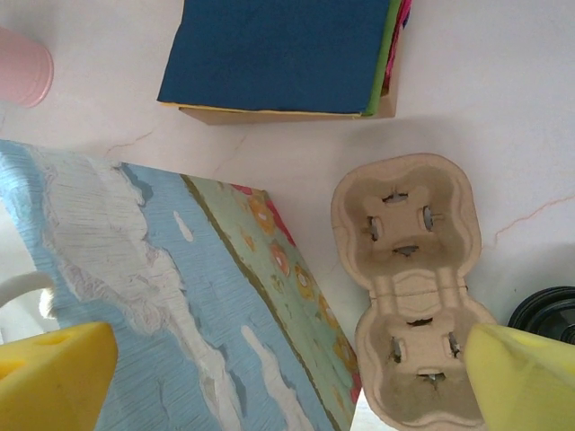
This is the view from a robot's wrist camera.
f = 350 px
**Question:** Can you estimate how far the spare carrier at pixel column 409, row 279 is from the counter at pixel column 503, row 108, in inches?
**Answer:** 6.8

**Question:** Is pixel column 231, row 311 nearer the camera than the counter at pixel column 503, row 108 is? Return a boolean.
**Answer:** True

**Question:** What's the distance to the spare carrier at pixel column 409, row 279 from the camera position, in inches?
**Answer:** 10.7

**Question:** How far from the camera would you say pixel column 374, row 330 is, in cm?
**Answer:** 28.7

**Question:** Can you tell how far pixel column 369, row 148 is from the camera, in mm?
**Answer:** 341

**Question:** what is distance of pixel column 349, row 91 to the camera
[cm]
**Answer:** 27.8

